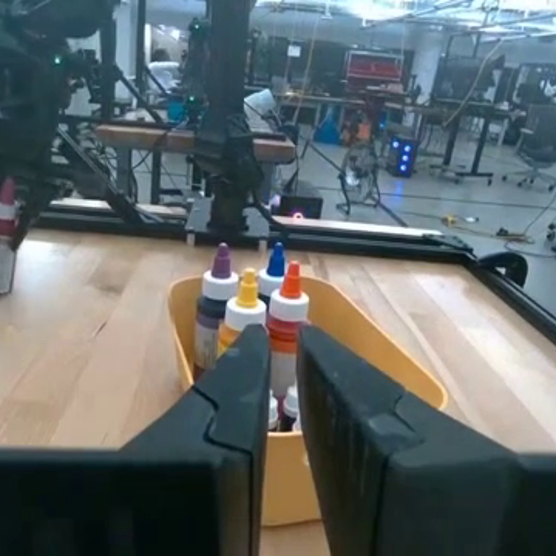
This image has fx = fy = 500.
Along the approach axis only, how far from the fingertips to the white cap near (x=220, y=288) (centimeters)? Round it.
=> 24
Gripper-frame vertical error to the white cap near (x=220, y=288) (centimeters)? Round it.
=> down by 8
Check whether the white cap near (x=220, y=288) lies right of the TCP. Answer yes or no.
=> No.
